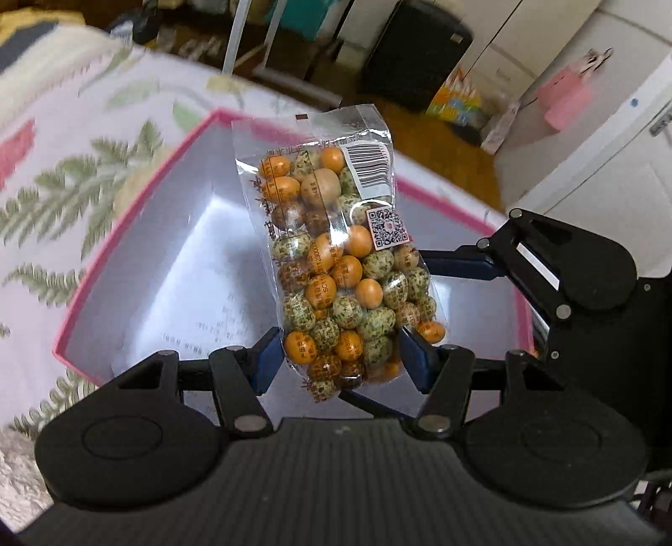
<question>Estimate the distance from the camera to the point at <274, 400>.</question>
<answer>About 21.9 centimetres.</answer>
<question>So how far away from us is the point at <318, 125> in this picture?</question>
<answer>About 17.6 centimetres.</answer>
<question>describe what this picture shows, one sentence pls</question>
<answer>A black gripper is holding a clear packet of round orange and speckled green snacks over an open, shallow box on a patterned cloth, with a room in the background.</answer>
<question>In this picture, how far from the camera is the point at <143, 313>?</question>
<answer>About 20.7 centimetres.</answer>
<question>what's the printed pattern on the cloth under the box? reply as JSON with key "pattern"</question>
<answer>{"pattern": "leaves and ferns"}</answer>
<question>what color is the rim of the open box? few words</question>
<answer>bright pink</answer>
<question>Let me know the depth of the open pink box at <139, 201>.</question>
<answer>About 15.2 centimetres.</answer>
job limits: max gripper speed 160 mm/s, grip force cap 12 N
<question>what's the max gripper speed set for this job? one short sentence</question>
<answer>The max gripper speed is 160 mm/s.</answer>
